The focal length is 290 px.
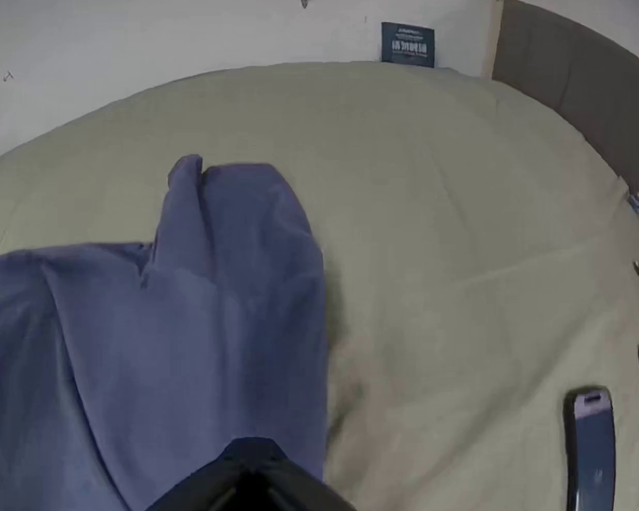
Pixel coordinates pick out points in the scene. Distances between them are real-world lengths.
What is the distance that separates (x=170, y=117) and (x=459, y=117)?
51.4cm

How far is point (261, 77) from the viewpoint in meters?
0.614

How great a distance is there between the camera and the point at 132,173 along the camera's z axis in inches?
13.72

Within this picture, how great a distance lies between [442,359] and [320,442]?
0.107 m

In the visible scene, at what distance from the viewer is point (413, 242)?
0.264 m

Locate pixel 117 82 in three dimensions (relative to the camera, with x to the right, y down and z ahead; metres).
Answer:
(-0.581, -0.588, 0.682)

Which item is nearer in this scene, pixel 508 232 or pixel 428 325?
pixel 428 325

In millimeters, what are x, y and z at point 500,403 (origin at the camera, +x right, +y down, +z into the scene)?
(142, 99, 177)

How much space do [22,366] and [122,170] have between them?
0.998 feet

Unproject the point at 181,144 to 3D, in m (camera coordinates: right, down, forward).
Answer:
(-0.194, -0.173, 0.389)

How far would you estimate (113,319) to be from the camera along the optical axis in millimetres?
190

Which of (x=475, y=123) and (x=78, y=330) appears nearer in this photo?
(x=78, y=330)

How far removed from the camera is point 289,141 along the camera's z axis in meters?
0.376

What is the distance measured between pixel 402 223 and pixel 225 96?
459mm

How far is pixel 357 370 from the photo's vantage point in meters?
0.191

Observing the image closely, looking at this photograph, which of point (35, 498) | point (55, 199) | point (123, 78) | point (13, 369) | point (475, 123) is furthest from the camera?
point (123, 78)

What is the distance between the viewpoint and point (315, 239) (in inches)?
10.31

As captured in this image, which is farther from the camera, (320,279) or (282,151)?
(282,151)

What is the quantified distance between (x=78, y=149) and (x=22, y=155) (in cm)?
40.0

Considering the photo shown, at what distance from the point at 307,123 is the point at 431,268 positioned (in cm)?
28.4

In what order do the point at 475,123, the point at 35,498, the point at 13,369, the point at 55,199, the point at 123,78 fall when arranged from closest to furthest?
1. the point at 35,498
2. the point at 13,369
3. the point at 55,199
4. the point at 475,123
5. the point at 123,78

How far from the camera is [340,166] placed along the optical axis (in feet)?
1.098

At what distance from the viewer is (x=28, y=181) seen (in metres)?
0.395
